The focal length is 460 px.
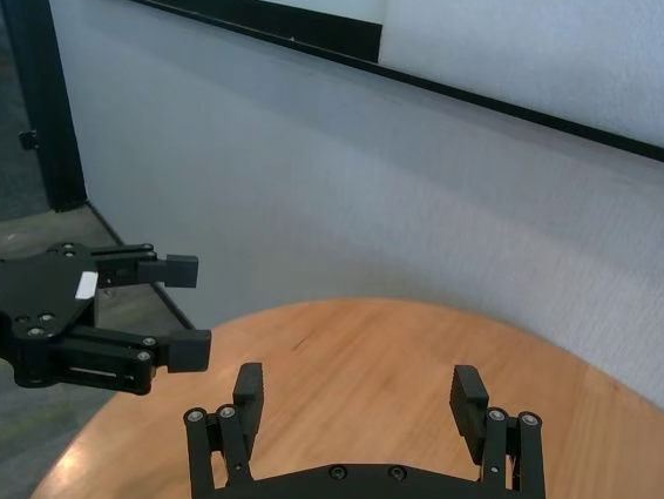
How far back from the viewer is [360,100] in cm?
67.2

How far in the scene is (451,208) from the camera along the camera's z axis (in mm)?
604

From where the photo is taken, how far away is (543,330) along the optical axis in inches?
21.73

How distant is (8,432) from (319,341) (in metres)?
1.138

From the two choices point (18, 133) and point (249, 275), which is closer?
point (249, 275)

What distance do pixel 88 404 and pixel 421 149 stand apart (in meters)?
1.187

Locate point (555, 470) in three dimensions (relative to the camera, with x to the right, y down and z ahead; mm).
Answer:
(195, 192, 399)

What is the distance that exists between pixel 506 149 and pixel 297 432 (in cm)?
37.4

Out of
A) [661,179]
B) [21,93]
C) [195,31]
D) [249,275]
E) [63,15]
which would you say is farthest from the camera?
[21,93]

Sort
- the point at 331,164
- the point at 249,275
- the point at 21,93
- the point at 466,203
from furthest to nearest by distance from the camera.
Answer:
the point at 21,93 > the point at 249,275 > the point at 331,164 > the point at 466,203

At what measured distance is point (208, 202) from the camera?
117.3cm

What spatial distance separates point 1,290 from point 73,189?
2269 mm

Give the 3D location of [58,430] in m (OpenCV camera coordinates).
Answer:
(-0.727, 0.480, 1.203)

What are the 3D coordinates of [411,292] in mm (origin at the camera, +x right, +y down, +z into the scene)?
(120, 66, 706)

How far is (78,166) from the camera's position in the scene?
2128 millimetres

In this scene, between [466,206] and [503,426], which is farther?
[466,206]

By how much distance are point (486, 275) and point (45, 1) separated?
202.3 centimetres

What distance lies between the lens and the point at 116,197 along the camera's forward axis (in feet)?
6.018

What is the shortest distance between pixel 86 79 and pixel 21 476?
4.326 feet

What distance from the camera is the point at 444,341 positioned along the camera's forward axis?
0.531 m

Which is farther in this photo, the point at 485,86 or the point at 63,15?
the point at 63,15

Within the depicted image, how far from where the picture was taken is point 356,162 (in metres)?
0.715

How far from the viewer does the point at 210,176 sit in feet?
3.686
